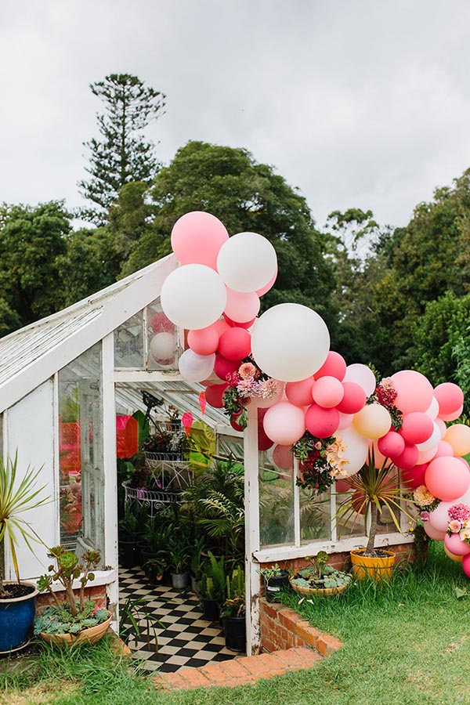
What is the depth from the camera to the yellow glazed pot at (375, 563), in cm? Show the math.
Opposite edges: (350, 560), (395, 560)
Actual span across the line of sight ≈ 36.4 cm
Span in pixels = 395 - 350 = 45 px
Focal length ≈ 630 px
Depth = focal length * actual span / span in pixels = 630 * 36.4 / 45 = 509.6 cm
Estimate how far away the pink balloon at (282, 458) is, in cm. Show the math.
Opposite edges: (282, 445), (282, 470)
Actual span across the line of sight ≈ 20.0 cm
Span in pixels = 470 - 445 = 25 px
Depth = focal length * actual span / span in pixels = 630 * 20.0 / 25 = 504.0 cm
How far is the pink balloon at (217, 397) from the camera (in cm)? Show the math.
Opposite edges: (216, 384), (216, 408)
Actual span across the line of sight ≈ 20.1 cm
Span in pixels = 408 - 384 = 24 px
Depth = focal length * actual span / span in pixels = 630 * 20.1 / 24 = 527.6 cm
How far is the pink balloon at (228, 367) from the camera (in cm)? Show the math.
Opposite edges: (215, 355), (240, 365)
Actual span across the line of sight ≈ 20.0 cm
Span in pixels = sqrt((240 - 215)^2 + (365 - 355)^2) = 27 px
Depth = focal length * actual span / span in pixels = 630 * 20.0 / 27 = 466.7 cm
